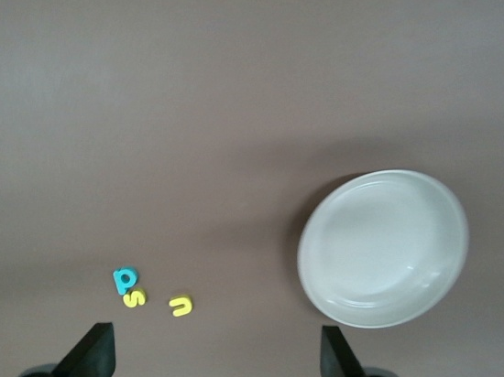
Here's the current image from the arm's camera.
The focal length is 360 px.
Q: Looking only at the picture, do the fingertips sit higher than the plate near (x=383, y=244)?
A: No.
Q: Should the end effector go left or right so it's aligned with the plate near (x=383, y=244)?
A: Right, no doubt.
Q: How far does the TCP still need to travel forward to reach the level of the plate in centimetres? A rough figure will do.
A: It's 26 cm.
